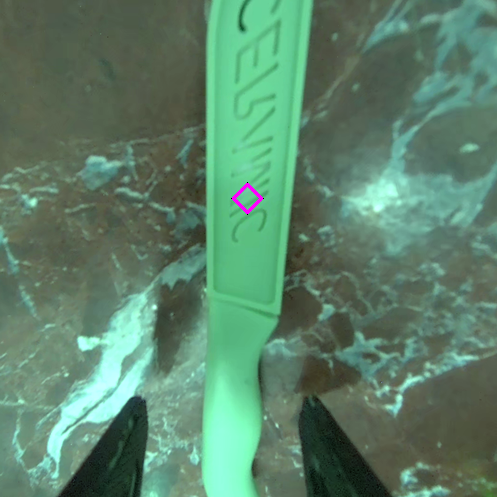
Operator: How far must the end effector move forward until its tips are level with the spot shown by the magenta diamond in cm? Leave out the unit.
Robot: 0.6
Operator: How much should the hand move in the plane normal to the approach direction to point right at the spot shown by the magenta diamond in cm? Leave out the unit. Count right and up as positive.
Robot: (+0.5, +6.1)
